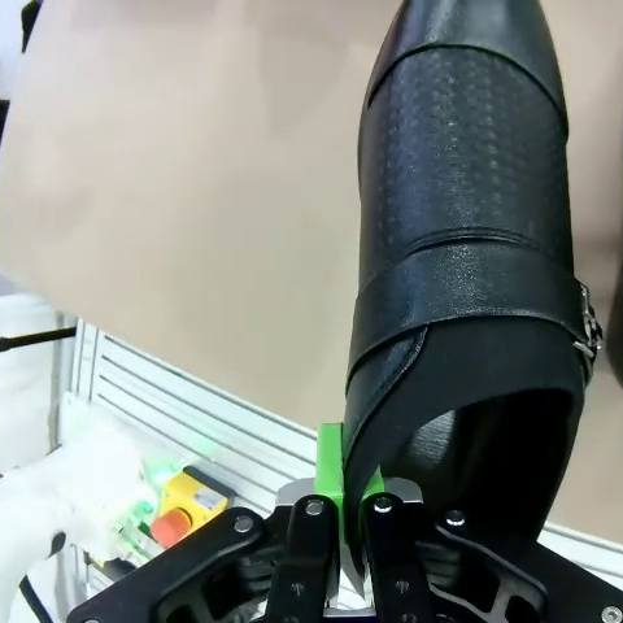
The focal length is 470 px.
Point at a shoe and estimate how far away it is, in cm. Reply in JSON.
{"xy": [474, 336], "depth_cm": 10.6}
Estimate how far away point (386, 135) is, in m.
0.137
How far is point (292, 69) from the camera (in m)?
0.320
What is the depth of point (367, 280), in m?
0.132
